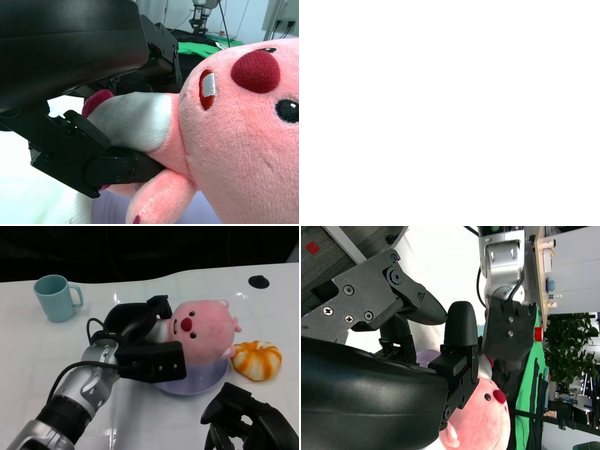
Camera distance of point (136, 98)?
[A] 10.5 cm [B] 21.9 cm [C] 5.0 cm
Answer: A
distance camera point (289, 116)
[A] 12.5 cm [B] 41.7 cm [C] 6.8 cm [D] 22.8 cm
Answer: C
Checking: how far is the doll seen at (238, 121) from my camera right now?
[A] 7.5 cm [B] 11.4 cm
Answer: A
